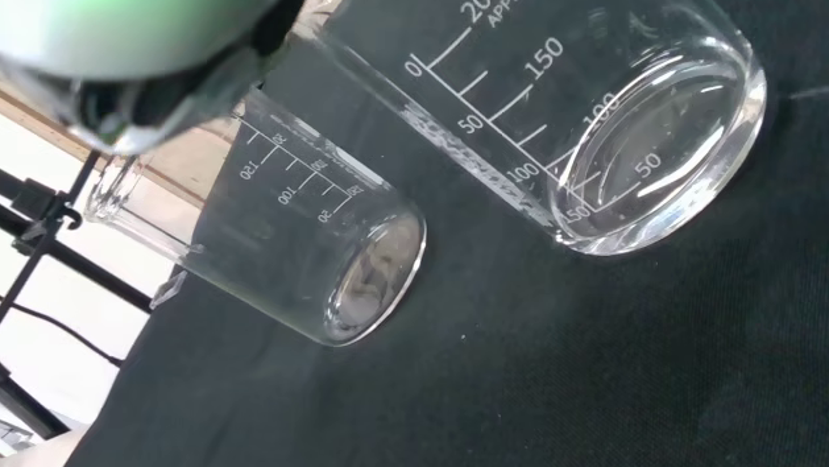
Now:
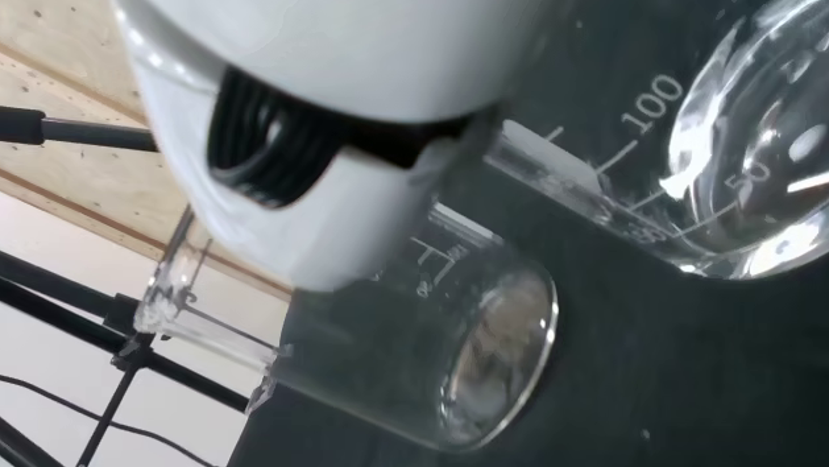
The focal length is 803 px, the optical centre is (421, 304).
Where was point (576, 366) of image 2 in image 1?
[430, 288]
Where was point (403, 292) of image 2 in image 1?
[307, 216]
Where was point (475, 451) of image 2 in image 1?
[349, 346]
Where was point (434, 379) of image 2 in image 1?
[324, 288]
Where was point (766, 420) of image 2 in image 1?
[534, 332]
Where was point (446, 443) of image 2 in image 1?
[327, 339]
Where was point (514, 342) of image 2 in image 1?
[390, 266]
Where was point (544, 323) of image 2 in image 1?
[414, 255]
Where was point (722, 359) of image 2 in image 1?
[519, 291]
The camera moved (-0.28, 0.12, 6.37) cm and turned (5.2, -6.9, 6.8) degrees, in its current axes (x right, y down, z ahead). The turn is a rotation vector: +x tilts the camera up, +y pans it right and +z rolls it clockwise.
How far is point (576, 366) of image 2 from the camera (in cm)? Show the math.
Match in image 1: (430, 288)
Lens distortion: small
With the camera's turn undone = (430, 288) rotated by (-5.2, 6.9, -6.8) degrees = (530, 354)
Shift in x = 530 - 576 = -46 px
Pixels from centre = 530 - 421 = 109 px
Depth = (focal length * move right - pixels from centre * move ahead) / shift = (803 * (-0.28) - 109 * 6.37) / (-46) = (-224.84 - 694.33) / (-46) = -919.17 / (-46) = 20.0 cm
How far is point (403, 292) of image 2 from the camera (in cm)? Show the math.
Match in image 1: (307, 216)
Lens distortion: small
With the camera's turn undone = (307, 216) rotated by (-5.2, 6.9, -6.8) degrees = (399, 298)
Shift in y = 298 - 292 = 6 px, too small to triangulate
Estimated depth ≈ 23.5 cm
